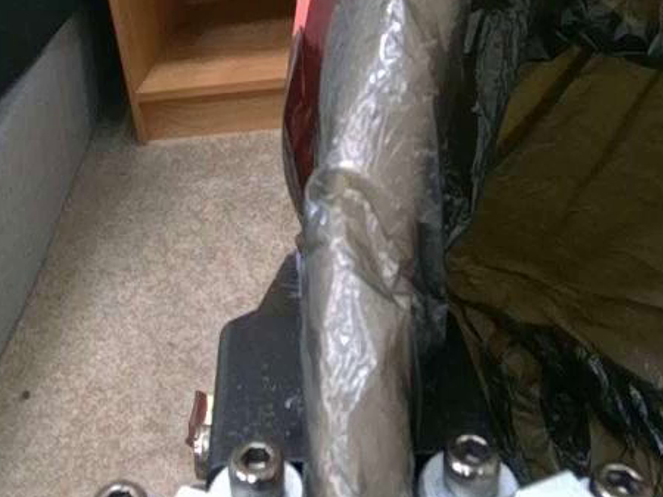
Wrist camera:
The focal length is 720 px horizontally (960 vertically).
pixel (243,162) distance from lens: 101.6 cm.
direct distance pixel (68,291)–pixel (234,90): 35.6 cm.
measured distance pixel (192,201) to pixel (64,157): 17.9 cm.
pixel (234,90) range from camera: 108.2 cm.
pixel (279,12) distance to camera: 121.9 cm.
